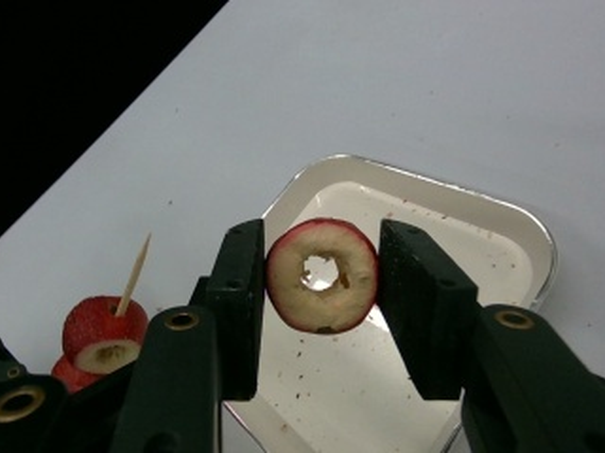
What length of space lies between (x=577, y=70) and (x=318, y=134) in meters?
0.159

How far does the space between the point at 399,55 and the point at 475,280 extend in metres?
0.196

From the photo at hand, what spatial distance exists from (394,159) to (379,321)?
0.106 metres

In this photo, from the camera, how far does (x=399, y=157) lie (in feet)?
0.835

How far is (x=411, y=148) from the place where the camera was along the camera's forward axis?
255 millimetres

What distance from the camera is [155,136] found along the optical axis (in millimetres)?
415

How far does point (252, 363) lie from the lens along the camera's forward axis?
0.074 metres

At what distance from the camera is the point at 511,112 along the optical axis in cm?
23.7

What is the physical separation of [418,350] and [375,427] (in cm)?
11.4

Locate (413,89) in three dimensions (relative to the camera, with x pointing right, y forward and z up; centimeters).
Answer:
(7.6, 28.4, 9.4)

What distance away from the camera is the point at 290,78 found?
362 mm

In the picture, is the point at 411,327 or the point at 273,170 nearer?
the point at 411,327

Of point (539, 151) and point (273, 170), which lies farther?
point (273, 170)

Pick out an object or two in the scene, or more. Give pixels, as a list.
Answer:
- red-skinned strawberry ring [322,276]

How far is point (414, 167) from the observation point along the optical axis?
246 mm

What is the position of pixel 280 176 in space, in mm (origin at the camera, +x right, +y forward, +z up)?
(-16, 295, 36)

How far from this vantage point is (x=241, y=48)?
442mm

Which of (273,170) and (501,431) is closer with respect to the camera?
(501,431)
